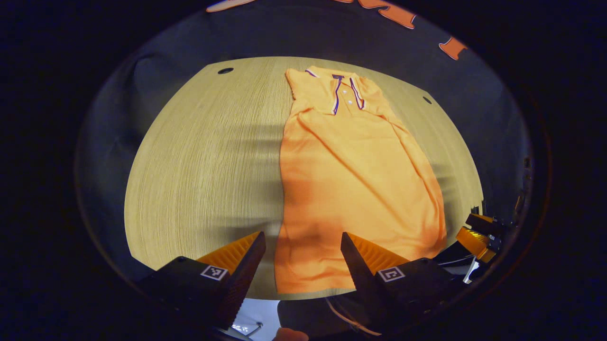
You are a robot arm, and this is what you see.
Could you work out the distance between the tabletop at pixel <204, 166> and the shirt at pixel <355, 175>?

approx. 25.2 cm

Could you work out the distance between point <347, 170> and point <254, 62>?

approx. 52.9 cm

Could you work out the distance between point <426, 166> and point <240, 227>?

approx. 38.4 cm

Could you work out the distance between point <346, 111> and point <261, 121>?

approx. 18.3 cm

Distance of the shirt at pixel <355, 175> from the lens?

approx. 23.2 cm

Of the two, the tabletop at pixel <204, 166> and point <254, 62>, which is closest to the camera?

the tabletop at pixel <204, 166>

